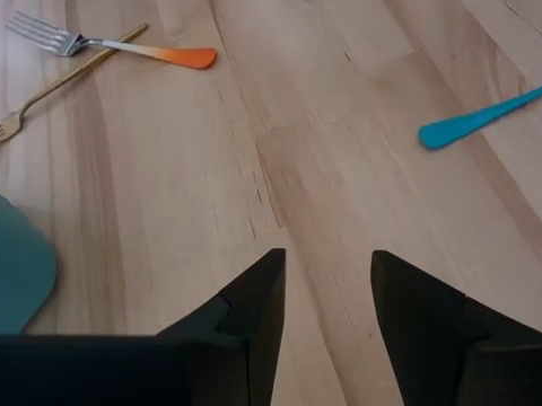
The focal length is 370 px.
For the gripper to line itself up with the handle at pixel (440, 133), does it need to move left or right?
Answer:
right
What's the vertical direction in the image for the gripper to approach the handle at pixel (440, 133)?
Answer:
up
